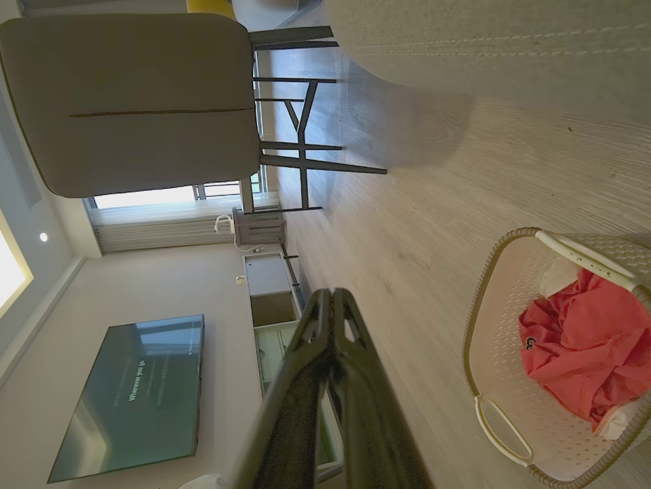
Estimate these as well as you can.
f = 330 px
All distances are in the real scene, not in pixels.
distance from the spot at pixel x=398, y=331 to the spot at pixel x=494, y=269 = 75.2cm
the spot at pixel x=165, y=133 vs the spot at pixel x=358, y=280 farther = The spot at pixel x=358, y=280
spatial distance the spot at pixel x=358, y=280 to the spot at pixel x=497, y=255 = 108.9cm
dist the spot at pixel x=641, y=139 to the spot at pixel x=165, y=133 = 91.1cm
